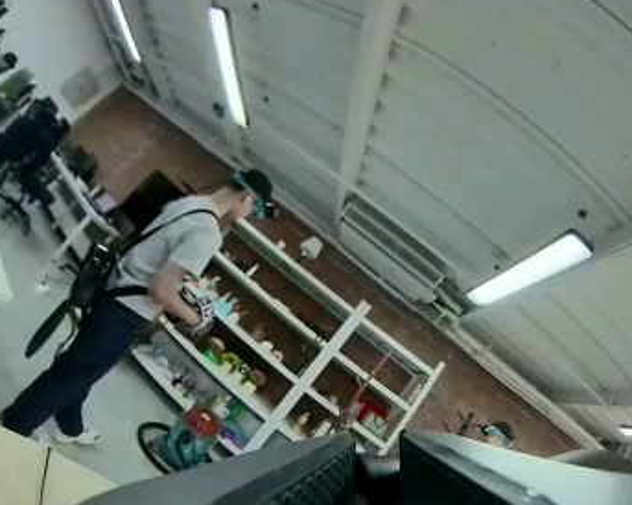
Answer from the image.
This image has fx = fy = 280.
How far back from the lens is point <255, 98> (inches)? About 121.0 in.
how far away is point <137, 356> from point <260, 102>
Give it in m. About 2.890 m.
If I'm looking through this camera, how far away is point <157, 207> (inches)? About 132.4 in.
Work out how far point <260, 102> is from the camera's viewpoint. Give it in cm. About 305.2 cm.
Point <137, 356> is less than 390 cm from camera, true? Yes.
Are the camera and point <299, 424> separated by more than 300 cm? No.
